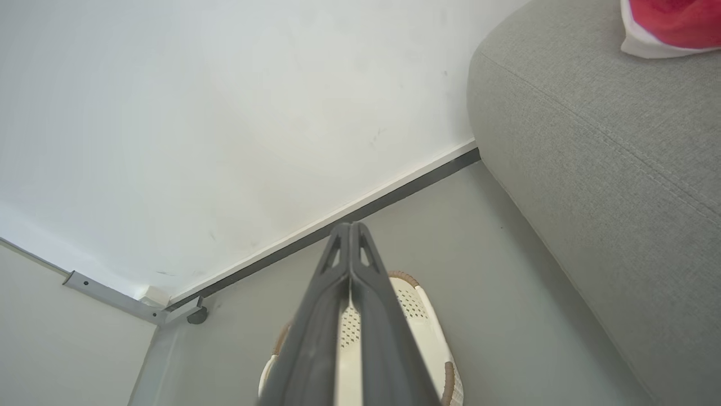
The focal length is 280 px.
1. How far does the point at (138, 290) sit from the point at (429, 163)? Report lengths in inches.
41.5 inches
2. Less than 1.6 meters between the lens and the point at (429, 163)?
Yes
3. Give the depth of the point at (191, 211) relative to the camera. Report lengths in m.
0.753 meters
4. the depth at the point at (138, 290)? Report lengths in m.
0.936 meters
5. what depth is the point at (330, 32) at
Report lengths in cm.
50.4 centimeters
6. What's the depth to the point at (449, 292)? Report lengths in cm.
55.4 centimeters
